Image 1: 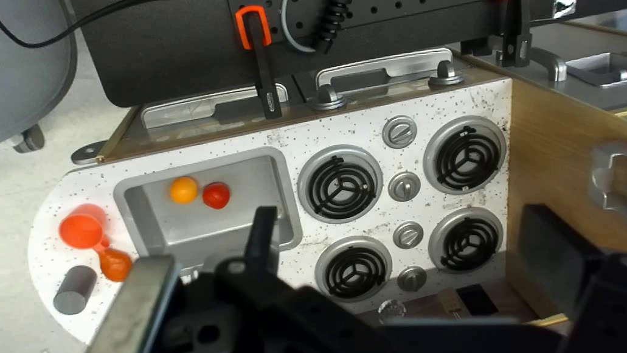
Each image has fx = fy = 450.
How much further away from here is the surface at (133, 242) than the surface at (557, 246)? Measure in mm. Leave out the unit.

534

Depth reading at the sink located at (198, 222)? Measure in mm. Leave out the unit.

741

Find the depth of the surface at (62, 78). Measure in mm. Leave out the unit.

679

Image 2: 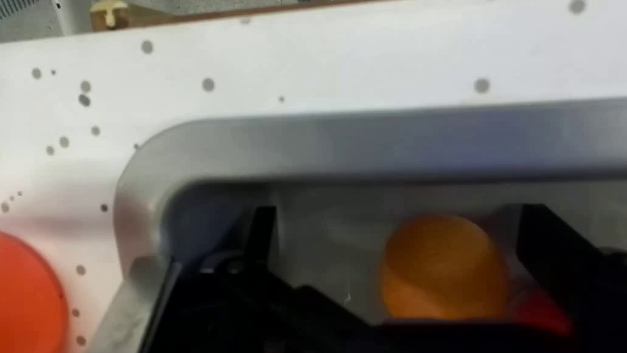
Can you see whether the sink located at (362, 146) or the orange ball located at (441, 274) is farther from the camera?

orange ball

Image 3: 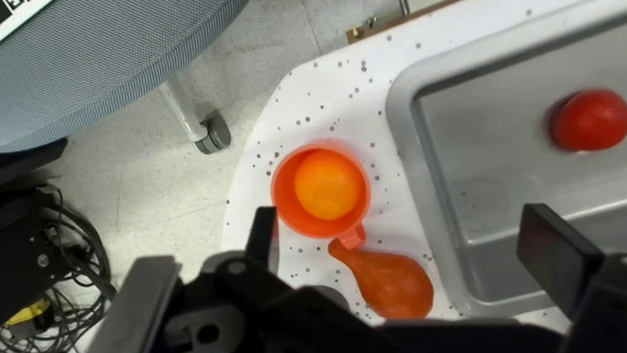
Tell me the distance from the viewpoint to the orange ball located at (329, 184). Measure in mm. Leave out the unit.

259

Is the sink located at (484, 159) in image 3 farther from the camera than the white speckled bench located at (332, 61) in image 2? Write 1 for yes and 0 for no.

1

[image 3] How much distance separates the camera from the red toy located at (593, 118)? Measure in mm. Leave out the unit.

281

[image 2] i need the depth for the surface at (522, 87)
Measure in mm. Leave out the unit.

92

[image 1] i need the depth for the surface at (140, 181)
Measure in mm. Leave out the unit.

642

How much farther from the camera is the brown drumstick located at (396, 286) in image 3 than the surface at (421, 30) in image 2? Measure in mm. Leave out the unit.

174

